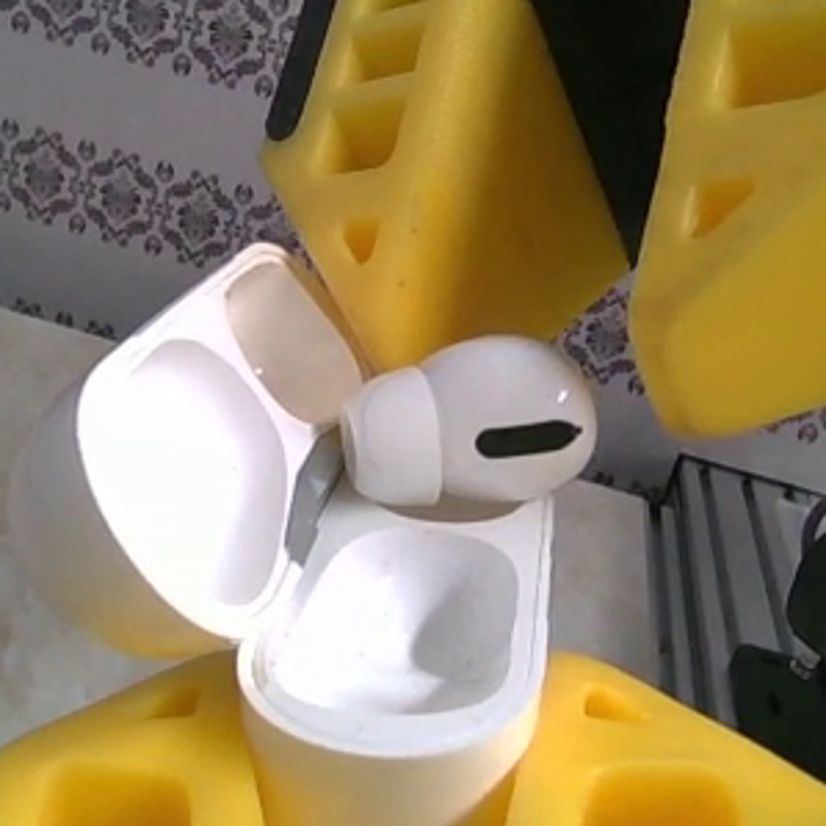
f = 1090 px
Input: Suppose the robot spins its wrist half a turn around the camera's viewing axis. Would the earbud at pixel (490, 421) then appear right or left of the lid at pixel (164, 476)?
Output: left
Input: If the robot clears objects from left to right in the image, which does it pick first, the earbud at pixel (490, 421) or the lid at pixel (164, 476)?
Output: the lid
